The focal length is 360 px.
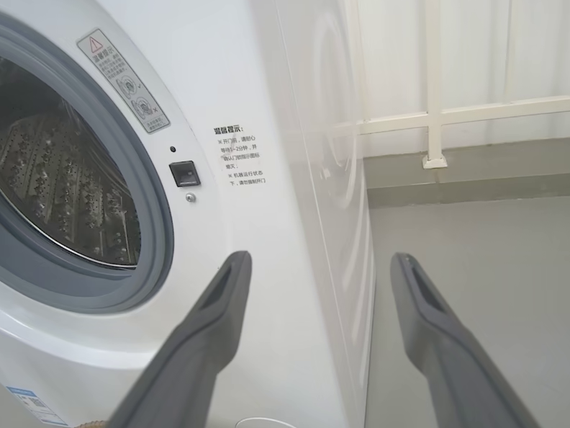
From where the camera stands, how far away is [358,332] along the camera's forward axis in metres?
0.48

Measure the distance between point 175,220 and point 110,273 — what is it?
19.6 centimetres

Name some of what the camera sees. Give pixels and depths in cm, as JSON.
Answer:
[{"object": "machine", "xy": [321, 257], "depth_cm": 31.4}, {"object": "white railing", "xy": [434, 119], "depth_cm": 92.6}]

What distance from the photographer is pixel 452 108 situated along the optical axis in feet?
3.04

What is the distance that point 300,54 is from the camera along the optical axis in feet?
0.90

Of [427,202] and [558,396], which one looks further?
[427,202]

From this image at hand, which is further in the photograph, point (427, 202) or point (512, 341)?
point (427, 202)

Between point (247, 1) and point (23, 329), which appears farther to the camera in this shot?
point (23, 329)

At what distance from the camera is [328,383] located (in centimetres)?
36.9

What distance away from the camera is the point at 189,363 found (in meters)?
0.07

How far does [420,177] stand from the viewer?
3.072 feet

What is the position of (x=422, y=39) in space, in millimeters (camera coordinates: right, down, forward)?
(341, -432, 846)

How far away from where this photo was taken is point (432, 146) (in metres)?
0.95

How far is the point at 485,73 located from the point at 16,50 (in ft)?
3.15

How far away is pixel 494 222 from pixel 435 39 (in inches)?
18.68

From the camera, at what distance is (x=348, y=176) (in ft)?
1.55

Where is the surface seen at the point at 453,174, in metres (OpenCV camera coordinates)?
(0.454, -0.107, 0.931)

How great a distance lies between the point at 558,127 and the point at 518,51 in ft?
0.90
